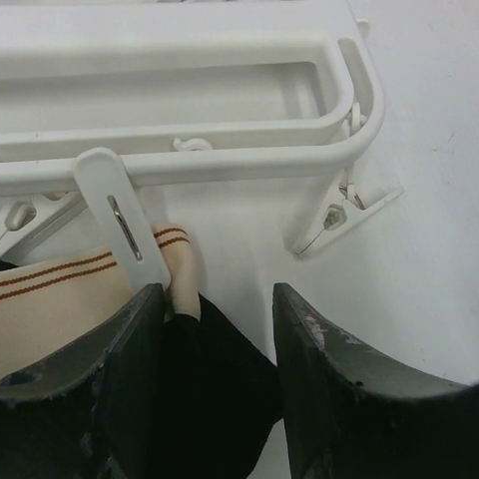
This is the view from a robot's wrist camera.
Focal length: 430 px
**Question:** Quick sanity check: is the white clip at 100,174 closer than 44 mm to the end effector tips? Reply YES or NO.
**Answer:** NO

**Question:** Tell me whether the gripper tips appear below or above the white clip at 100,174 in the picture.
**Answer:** below

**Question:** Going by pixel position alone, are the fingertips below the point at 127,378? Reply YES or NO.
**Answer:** NO

